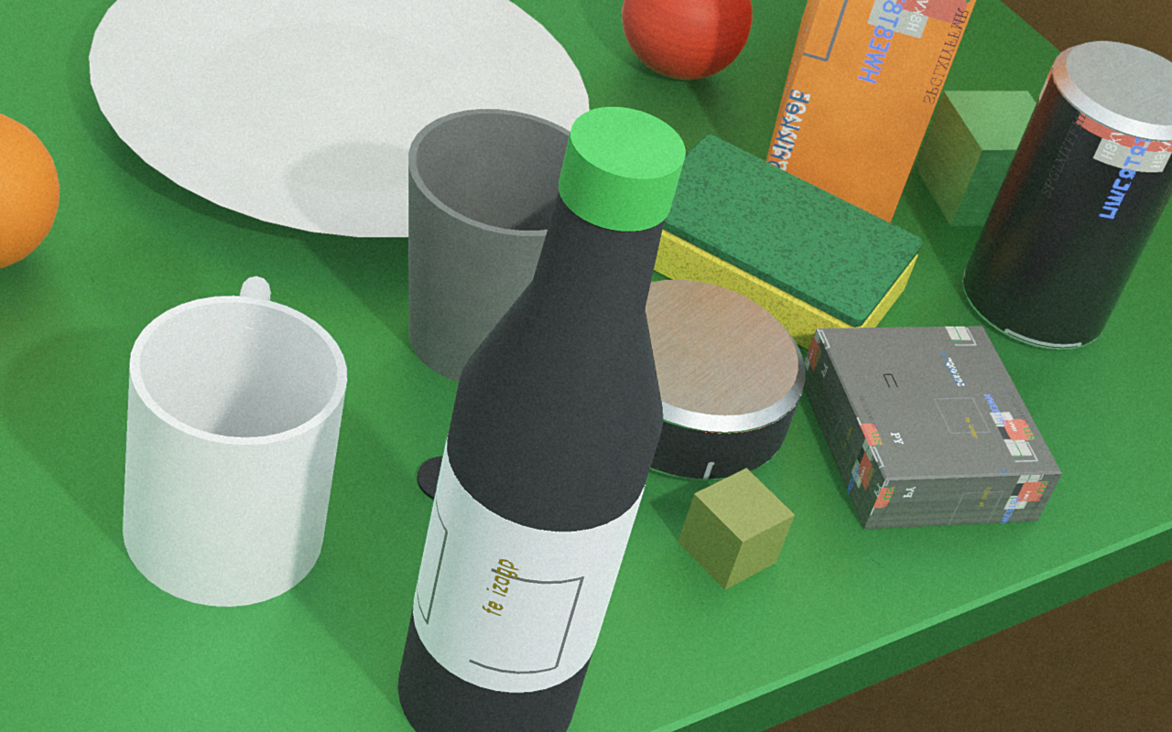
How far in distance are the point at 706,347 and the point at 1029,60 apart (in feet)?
1.20

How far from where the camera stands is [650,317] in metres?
0.74

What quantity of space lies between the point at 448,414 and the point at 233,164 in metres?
0.16

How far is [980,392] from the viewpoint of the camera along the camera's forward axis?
75.8 cm

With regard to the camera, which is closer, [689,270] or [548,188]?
[548,188]

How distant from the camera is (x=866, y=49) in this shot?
2.665 feet

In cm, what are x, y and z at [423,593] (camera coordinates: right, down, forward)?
(-5.0, 7.1, 59.1)

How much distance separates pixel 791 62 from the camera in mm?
952

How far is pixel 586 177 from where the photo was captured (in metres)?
0.48

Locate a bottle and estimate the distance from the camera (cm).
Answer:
[548, 452], 52.3 cm

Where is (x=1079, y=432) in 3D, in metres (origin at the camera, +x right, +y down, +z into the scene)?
(0.207, 0.028, 0.797)

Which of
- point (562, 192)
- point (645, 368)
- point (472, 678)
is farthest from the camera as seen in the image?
point (472, 678)

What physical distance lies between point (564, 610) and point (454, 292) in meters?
0.18

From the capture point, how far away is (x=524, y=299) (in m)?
0.52

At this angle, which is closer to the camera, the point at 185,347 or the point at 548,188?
the point at 185,347

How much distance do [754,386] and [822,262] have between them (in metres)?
0.10

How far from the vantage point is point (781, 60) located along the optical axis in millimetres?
963

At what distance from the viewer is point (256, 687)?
0.62m
